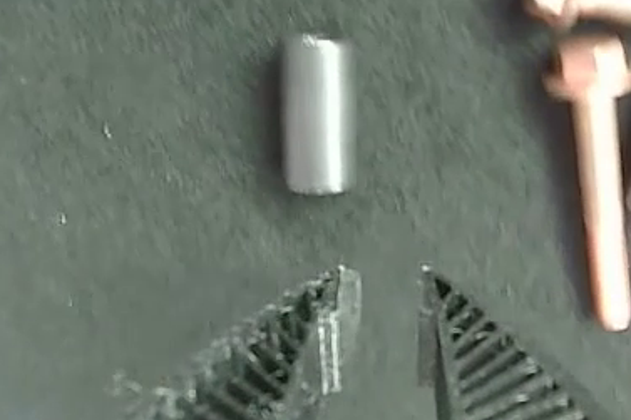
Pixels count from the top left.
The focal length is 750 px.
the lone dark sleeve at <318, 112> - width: 0.017 metres
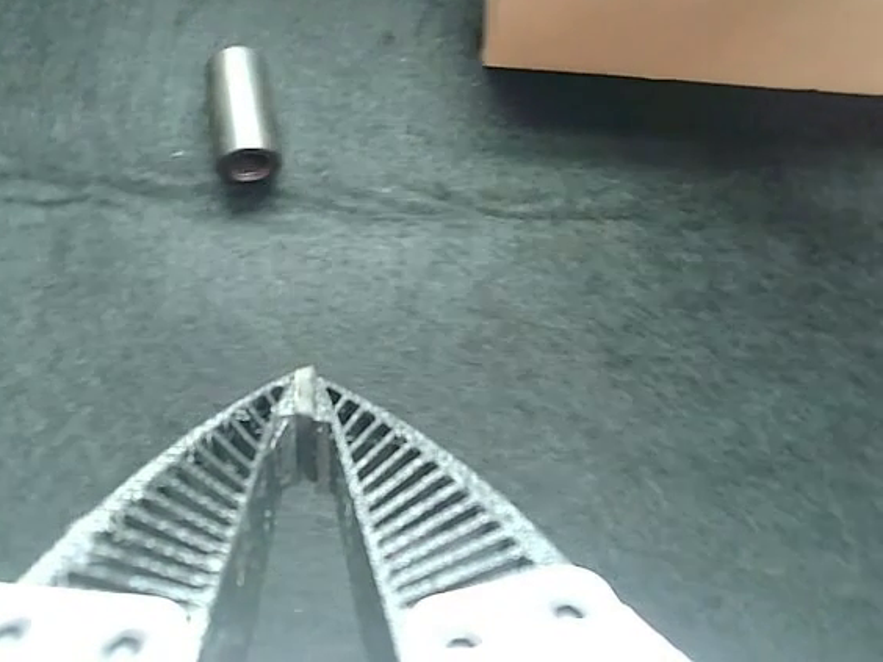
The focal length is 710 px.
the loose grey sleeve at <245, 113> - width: 0.016 metres
